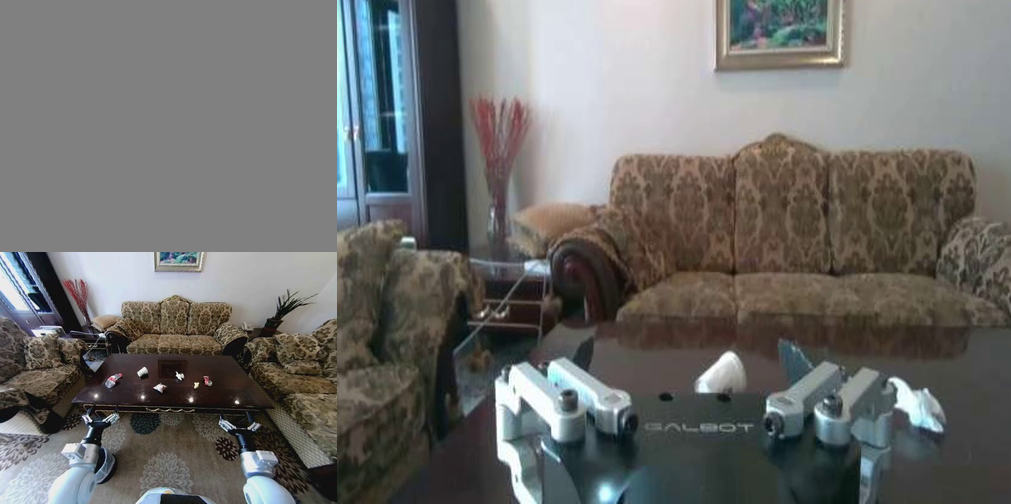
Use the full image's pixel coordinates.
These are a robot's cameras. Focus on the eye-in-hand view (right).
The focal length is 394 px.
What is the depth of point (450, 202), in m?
2.687
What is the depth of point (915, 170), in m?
2.150
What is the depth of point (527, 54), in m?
2.724
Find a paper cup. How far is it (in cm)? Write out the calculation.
Pixel: (723, 373)
Edge pixels: (704, 372), (745, 372)
Apparent size = 745 - 704 = 41 px
Physical size: about 8.8 cm
Distance = focal length * physical size / apparent size = 394 * 8.8 / 41 = 84.6 cm
